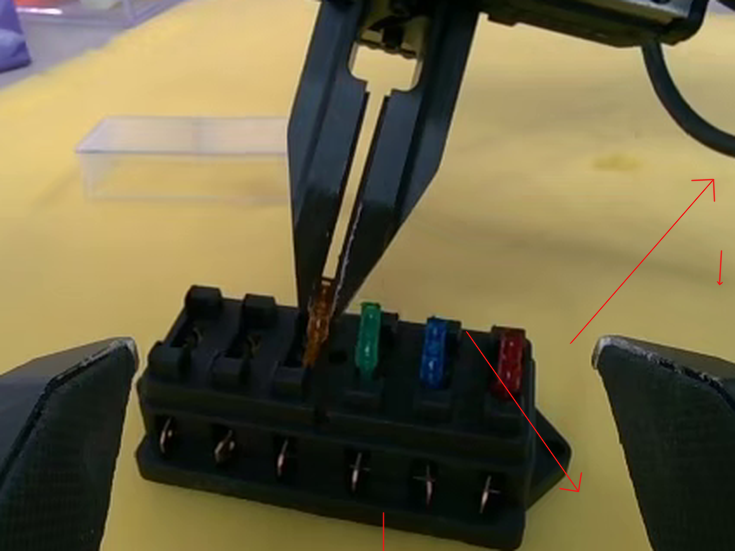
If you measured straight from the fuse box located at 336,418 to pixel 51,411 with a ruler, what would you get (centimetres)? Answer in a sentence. The estimated distance from pixel 51,411 to the fuse box located at 336,418 is 8.9 cm.
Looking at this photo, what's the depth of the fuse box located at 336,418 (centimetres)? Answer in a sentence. From where the picture was taken, the fuse box located at 336,418 is about 15.3 cm away.
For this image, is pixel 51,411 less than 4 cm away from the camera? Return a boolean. False
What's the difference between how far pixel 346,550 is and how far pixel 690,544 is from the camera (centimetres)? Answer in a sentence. Measured from the camera, pixel 346,550 sits behind pixel 690,544 by 7.1 cm.
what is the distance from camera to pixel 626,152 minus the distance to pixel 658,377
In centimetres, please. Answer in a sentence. Depth-wise, pixel 626,152 exceeds pixel 658,377 by 23.1 cm.
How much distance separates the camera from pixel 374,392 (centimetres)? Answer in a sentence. From the look of it, pixel 374,392 is 15.1 cm from the camera.
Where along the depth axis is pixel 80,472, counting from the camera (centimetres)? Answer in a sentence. The camera sees pixel 80,472 at a depth of 7.8 cm.
